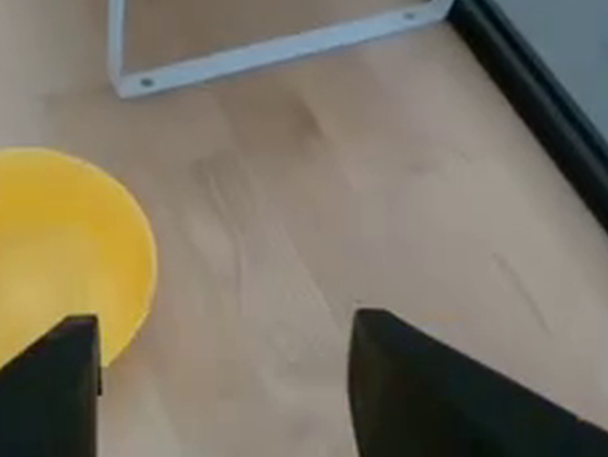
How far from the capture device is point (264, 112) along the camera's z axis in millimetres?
482

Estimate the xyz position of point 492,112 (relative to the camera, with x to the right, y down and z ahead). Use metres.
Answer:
(0.103, -0.066, 0.515)

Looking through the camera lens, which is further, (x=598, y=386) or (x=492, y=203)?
(x=492, y=203)

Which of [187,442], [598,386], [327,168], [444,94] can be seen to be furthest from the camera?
[444,94]

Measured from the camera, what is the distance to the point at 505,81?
1.705ft

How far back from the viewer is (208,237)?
0.433 metres

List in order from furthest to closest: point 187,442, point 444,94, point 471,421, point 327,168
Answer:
point 444,94 → point 327,168 → point 187,442 → point 471,421

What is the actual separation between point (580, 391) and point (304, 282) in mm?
135

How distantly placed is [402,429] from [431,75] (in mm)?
447

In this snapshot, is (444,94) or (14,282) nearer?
(14,282)

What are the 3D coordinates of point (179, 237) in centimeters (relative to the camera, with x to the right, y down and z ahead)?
(-6.4, 0.5, 42.9)

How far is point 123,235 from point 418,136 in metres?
0.182

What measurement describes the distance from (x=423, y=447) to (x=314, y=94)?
42.1 centimetres

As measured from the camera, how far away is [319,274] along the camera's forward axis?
0.435 m

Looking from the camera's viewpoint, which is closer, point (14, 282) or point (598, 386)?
point (14, 282)

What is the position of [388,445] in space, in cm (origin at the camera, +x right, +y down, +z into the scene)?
(0.8, 2.3, 9.5)

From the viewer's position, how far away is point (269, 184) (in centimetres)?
45.7

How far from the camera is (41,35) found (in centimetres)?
47.9

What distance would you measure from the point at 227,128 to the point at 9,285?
0.489ft

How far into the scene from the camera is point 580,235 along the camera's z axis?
1.577ft

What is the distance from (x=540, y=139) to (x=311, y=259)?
0.156 meters

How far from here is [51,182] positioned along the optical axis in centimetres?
39.7

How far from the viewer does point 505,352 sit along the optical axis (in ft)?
1.428
